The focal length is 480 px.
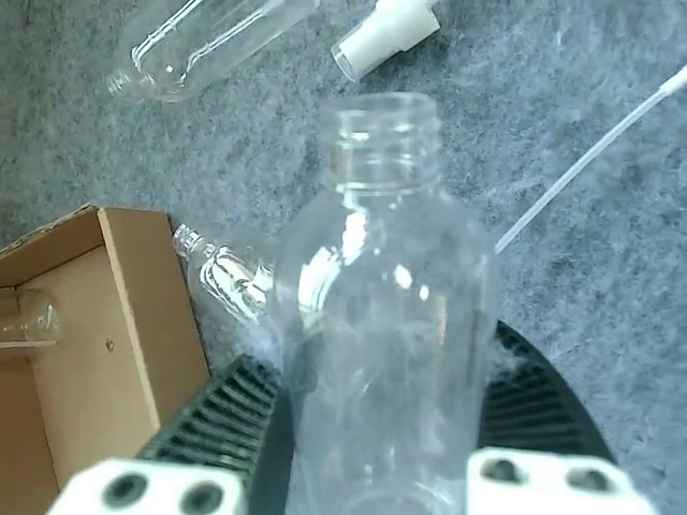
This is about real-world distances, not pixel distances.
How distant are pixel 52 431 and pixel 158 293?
14.6 centimetres

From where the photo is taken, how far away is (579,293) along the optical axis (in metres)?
0.178

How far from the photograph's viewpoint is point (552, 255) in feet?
0.596

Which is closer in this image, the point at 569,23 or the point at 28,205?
the point at 569,23

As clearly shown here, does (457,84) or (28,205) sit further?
(28,205)

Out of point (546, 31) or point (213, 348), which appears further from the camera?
point (213, 348)

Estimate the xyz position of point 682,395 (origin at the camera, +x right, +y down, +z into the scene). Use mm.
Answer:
(117, 48, 166)

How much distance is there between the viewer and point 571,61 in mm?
176

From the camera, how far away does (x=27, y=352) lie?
0.298 meters

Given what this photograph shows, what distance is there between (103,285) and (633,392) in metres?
0.265

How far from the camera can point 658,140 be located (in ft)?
0.544

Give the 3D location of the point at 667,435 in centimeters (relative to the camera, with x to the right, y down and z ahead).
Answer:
(11.3, 6.2, 16.9)

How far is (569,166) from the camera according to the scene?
17.8cm

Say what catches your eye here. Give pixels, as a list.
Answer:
- clear bottle (381,311)

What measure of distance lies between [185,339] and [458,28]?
0.612 feet

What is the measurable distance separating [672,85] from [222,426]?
17.7 centimetres

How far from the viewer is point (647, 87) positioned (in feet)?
0.547

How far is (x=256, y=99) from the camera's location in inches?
9.18
